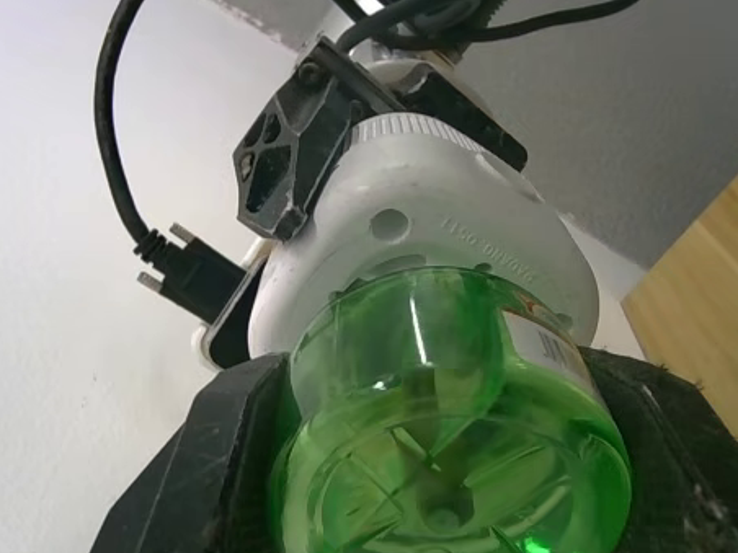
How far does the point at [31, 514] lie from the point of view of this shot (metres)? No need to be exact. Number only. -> 0.18
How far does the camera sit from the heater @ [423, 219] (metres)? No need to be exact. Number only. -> 0.10
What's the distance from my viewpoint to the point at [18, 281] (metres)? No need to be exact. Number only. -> 0.25
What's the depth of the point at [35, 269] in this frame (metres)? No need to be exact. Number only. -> 0.26
